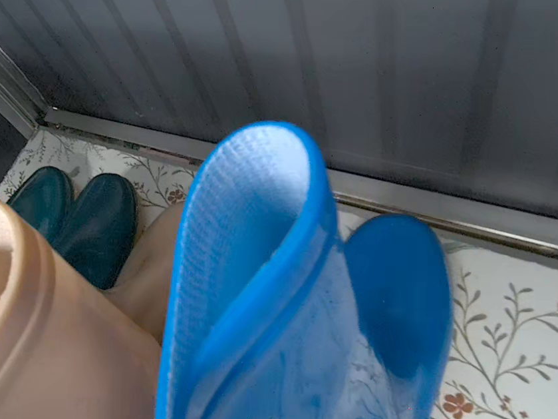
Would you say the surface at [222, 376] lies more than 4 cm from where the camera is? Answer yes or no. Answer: Yes
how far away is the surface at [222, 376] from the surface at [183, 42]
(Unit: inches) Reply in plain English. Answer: Measured point to point, the surface at [183, 42] and the surface at [222, 376] are 13.2 in apart.
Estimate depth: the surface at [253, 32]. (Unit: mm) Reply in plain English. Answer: Measured from the camera, the surface at [253, 32] is 336 mm away.
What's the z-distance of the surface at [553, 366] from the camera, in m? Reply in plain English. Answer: Measured from the camera, the surface at [553, 366] is 0.322 m away.
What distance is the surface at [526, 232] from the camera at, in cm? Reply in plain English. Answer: The distance between the lens and the surface at [526, 232] is 36.7 cm.
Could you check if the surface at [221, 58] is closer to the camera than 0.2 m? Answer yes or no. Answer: No
